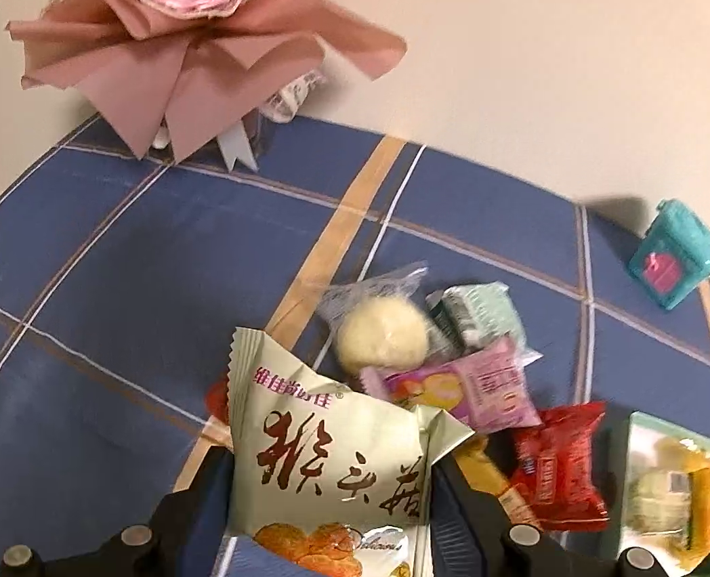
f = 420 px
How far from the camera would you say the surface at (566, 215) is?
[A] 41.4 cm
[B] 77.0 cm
A

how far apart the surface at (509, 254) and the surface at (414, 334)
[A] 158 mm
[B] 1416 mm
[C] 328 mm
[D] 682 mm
A

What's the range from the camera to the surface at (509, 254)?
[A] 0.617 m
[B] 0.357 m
B

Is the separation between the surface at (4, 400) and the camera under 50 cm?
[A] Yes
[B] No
A

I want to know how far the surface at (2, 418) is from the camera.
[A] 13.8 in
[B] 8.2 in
B

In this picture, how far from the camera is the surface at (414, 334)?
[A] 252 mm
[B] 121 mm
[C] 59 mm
A

